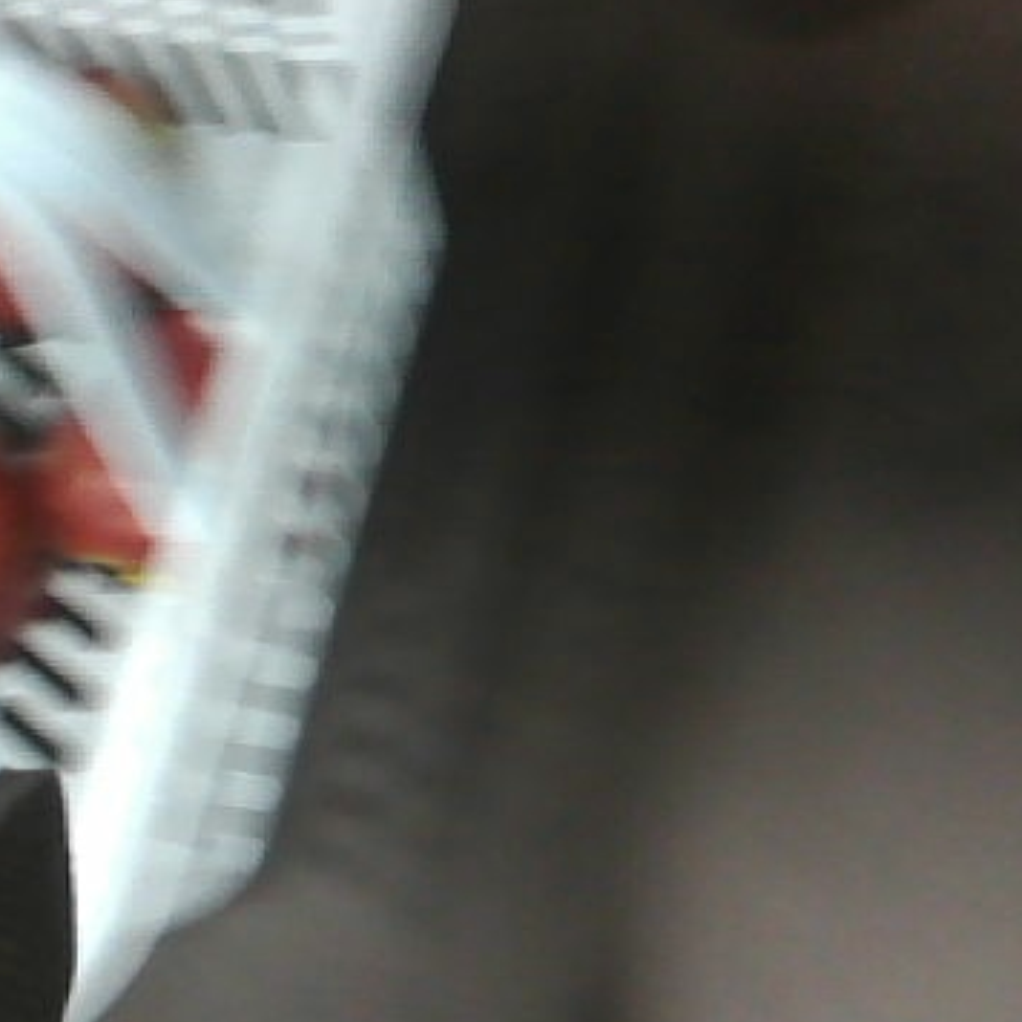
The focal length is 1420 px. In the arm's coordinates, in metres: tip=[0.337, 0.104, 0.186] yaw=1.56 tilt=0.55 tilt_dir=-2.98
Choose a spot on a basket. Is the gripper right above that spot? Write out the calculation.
Basket: pixel (277, 1)
Spot straight below the gripper: (649, 804)
Offset right in the picture ≈ -0.097 m
Offset up in the picture ≈ 0.206 m
Picture right, in the arm's axes = (cos(yaw), sin(yaw)) = (cos(1.56), sin(1.56)) = (0.011, 1.000)
Picture up, in the arm's axes = (-sin(yaw), cos(yaw)) = (-1.000, 0.011)
Move = offset right * picture right + offset up * picture up = -0.097 * (0.011, 1.000) + 0.206 * (-1.000, 0.011) = (-0.207, -0.095) m
Target = tip + move = (0.337, 0.104) + (-0.207, -0.095) = (0.130, 0.009) m
Length of the move = sqrt((-0.207)^2 + (-0.095)^2) = 0.228 m
Lined up (within 0.02 m)? 0.228 >= 0.02, so no
